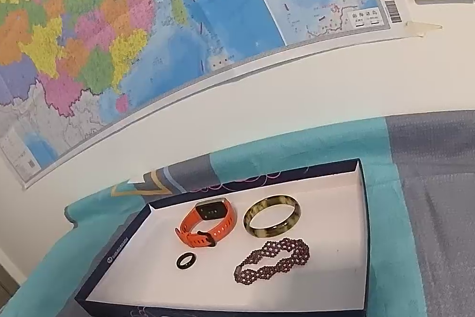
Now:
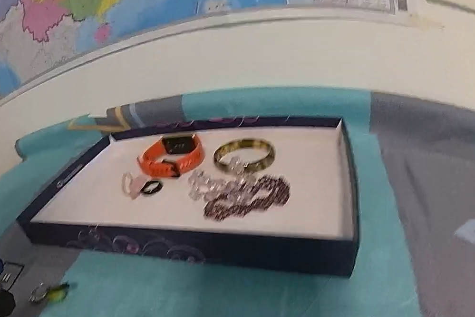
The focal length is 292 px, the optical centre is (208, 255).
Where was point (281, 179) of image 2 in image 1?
[301, 240]
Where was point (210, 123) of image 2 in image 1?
[238, 185]
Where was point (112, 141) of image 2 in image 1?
[153, 210]
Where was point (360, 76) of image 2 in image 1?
[372, 103]
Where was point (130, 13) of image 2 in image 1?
[142, 81]
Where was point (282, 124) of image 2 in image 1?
[302, 176]
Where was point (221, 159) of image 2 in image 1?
[250, 222]
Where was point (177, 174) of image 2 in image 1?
[212, 244]
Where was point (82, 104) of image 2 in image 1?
[119, 171]
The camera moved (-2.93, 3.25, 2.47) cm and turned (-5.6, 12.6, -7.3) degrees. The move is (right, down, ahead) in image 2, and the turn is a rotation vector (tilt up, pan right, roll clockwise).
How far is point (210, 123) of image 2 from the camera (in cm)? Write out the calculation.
Match in image 1: (238, 185)
Lens distortion: too large to triangulate
Depth by eye ≈ 31.0 cm
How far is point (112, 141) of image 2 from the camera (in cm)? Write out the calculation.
Match in image 1: (153, 210)
Lens distortion: too large to triangulate
Depth by eye ≈ 36.4 cm
